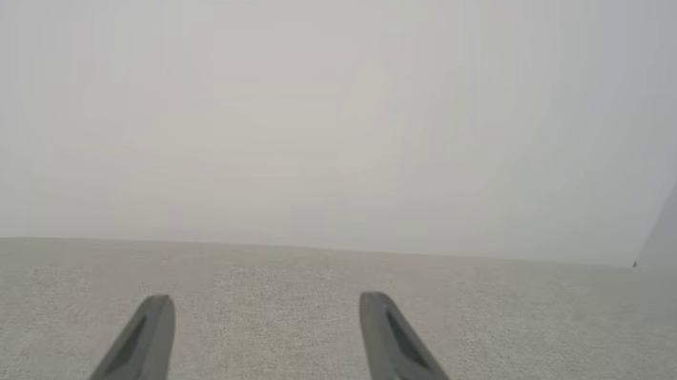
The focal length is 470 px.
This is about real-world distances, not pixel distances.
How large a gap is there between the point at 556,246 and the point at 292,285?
0.538m

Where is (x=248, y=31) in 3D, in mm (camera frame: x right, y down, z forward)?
(-107, -184, 570)

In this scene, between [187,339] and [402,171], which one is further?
[402,171]

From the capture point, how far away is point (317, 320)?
33.4 cm

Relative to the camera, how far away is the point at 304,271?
0.412 metres

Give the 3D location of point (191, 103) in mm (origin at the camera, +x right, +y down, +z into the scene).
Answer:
(-183, -108, 584)

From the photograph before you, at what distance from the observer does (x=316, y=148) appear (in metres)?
0.637

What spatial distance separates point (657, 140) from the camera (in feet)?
2.395

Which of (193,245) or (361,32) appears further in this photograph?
(361,32)

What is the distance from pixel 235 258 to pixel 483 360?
22.8cm

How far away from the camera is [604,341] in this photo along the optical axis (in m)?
0.363

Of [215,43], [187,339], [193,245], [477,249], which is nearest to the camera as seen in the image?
[187,339]

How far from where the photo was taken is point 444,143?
0.671m

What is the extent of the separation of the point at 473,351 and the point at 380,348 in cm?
26.8

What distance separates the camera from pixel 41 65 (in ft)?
1.745

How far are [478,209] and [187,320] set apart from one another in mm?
512

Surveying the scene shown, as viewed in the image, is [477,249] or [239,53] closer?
[239,53]

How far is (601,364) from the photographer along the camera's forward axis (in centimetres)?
33.4

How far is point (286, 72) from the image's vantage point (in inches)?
23.44

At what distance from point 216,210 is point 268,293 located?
0.299 meters

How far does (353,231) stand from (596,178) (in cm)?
36.2

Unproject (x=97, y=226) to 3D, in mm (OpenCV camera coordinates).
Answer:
(-332, 47, 610)

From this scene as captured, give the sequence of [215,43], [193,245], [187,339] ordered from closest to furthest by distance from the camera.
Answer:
[187,339]
[193,245]
[215,43]
